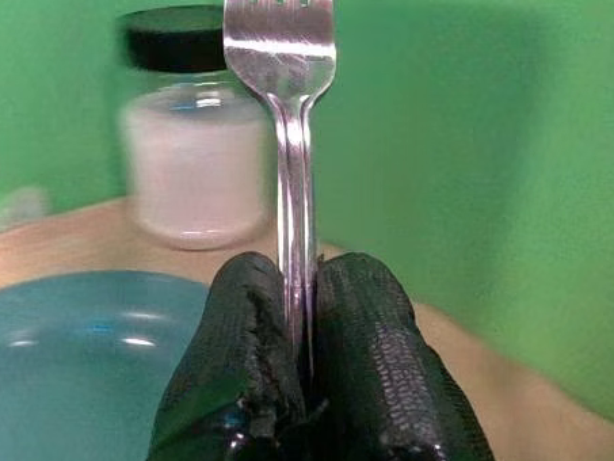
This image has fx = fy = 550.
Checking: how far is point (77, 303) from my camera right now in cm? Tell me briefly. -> In this image, the depth of point (77, 303) is roughly 30.5cm.
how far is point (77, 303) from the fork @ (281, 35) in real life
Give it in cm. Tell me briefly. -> The distance of the fork @ (281, 35) from point (77, 303) is about 23.9cm.
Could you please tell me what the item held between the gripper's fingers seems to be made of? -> It seems to be made of shiny metal.
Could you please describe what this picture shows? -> Two black gripper fingers hold a fork upright above a tan surface, with a teal dish and a black-lidded clear jar of pale contents nearby against a green background.
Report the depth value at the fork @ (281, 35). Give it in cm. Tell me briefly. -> The camera depth at the fork @ (281, 35) is 12.1cm.
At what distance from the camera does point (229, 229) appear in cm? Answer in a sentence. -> The distance from the camera to point (229, 229) comes out to 39.9cm.
